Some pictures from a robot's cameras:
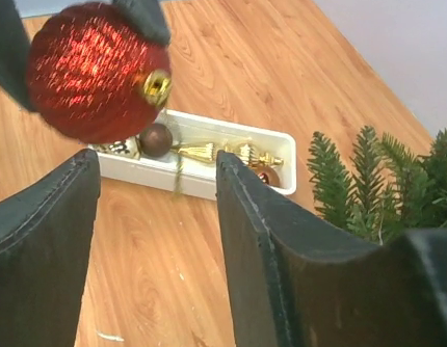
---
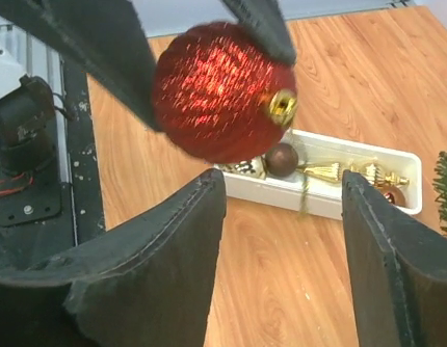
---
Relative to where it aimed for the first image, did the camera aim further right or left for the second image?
left

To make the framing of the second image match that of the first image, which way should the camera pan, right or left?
right

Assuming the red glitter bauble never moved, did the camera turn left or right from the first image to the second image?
left

